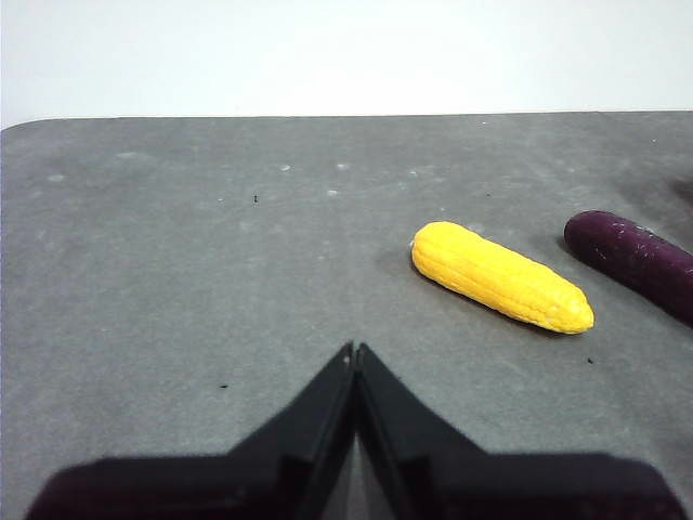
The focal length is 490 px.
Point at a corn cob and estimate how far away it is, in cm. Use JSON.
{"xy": [500, 276], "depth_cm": 32.4}
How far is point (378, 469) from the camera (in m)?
0.091
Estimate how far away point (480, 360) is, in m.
0.300
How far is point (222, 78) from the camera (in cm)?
67.7
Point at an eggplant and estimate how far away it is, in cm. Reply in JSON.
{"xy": [633, 259], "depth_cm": 35.8}
